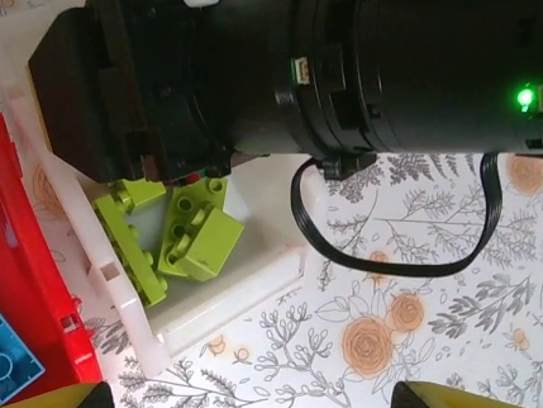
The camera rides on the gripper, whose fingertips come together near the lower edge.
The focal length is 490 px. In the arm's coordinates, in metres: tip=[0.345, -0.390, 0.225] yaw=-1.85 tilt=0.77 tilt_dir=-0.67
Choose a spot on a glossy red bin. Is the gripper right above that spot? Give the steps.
Glossy red bin: pixel (38, 255)
Spot straight below the gripper: (125, 369)
Gap right in the image ≈ -0.047 m
Gap up in the image ≈ 0.049 m
Image right, in the arm's axes = (cos(yaw), sin(yaw)) = (cos(-1.85), sin(-1.85)) = (-0.276, -0.961)
Image up, in the arm's axes = (-sin(yaw), cos(yaw)) = (0.961, -0.276)
Move = gap right × image right + gap up × image up = -0.047 × (-0.276, -0.961) + 0.049 × (0.961, -0.276) = (0.060, 0.032) m
New position = tip + move = (0.345, -0.390) + (0.060, 0.032) = (0.405, -0.358) m
Length of the move = √(0.060² + 0.032²) = 0.068 m
Lined up (within 0.02 m)? 0.068 ≥ 0.02, so no
